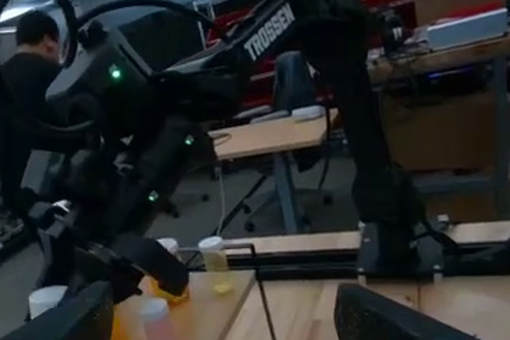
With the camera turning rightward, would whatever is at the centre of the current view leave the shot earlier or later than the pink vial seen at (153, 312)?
later
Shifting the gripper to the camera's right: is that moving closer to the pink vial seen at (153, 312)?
no
